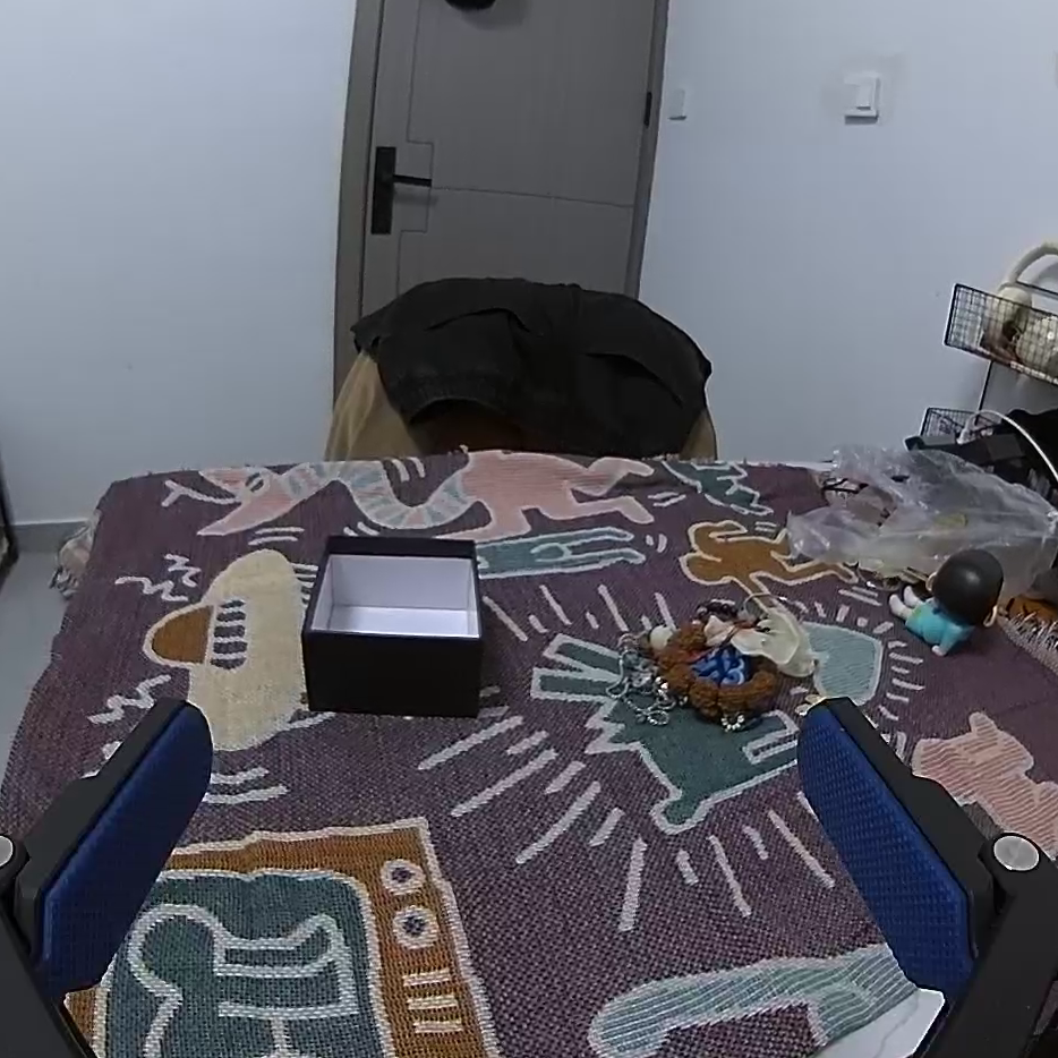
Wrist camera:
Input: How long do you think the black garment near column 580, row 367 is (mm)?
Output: Somewhere around 485 millimeters.
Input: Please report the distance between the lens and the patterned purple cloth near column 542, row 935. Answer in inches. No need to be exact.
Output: Looks like 11 inches.
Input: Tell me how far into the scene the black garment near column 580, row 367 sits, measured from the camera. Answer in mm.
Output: Approximately 920 millimeters.
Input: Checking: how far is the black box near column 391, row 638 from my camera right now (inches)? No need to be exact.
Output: 15 inches or so.
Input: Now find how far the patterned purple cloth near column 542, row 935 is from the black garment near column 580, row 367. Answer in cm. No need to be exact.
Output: About 75 centimeters, straight-line.
